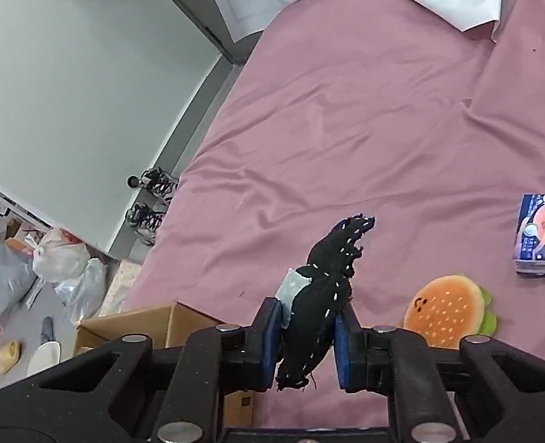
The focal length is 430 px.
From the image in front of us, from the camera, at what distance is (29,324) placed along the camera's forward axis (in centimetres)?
168.1

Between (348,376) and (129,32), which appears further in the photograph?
(129,32)

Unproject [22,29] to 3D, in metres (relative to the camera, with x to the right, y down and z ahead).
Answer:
(-0.789, -0.578, 1.081)

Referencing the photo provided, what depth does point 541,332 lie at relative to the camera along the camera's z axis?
0.687ft

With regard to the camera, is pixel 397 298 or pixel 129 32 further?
pixel 129 32

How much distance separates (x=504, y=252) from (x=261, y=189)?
0.25 m

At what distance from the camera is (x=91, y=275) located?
135.1 centimetres

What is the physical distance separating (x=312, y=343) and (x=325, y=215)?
0.24 metres

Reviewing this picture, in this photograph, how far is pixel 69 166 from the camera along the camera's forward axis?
1.28 m

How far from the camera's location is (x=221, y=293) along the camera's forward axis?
408mm

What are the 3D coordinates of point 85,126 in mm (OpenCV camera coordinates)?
(-614, -302, 1299)

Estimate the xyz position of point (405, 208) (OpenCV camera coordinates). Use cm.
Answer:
(10.0, -1.0, 31.7)

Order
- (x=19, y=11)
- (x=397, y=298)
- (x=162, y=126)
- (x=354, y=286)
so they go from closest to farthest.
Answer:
(x=397, y=298), (x=354, y=286), (x=19, y=11), (x=162, y=126)

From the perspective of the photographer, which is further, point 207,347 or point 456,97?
point 456,97

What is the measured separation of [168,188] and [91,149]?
0.994 feet

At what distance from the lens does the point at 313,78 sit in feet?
1.57

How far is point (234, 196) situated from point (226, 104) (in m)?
0.18

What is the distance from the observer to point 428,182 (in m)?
0.32

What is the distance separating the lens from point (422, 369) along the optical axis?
0.08m

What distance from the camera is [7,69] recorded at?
3.537 feet

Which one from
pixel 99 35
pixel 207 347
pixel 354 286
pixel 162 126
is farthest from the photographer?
pixel 162 126

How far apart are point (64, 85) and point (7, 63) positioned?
21.4 cm

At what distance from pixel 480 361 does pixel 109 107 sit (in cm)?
145.8
